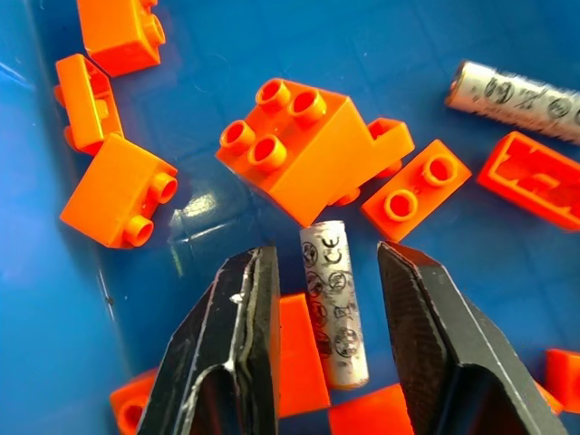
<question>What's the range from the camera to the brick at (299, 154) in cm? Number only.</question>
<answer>8.8</answer>
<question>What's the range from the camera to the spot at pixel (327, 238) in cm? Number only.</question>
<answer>10.1</answer>
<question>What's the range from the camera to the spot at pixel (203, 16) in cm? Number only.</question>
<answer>12.8</answer>
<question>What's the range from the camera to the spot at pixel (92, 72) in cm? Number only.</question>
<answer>11.8</answer>
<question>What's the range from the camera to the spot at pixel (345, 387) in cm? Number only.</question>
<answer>9.8</answer>
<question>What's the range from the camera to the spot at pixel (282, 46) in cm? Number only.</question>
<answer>12.5</answer>
